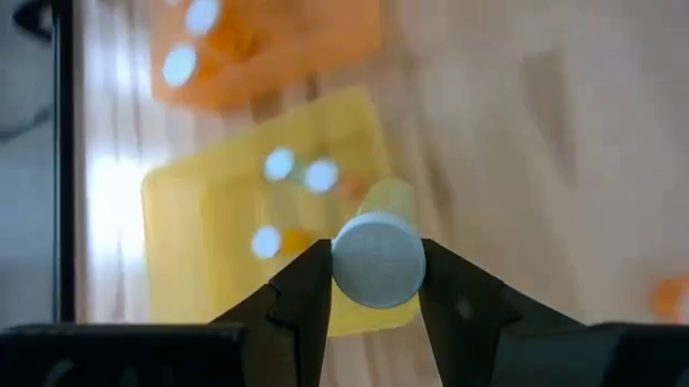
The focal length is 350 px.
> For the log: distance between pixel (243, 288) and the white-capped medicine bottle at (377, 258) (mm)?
~316 mm
